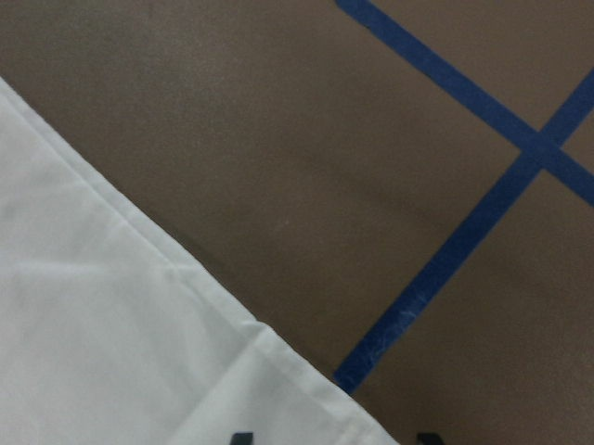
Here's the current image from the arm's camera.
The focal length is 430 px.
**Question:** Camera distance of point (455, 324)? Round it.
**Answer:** about 16 cm

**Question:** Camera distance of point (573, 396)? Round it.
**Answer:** about 15 cm

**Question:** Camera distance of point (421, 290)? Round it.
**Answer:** about 16 cm

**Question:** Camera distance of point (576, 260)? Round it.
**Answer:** about 16 cm

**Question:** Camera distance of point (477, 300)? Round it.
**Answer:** about 16 cm

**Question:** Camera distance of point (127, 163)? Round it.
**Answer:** about 18 cm

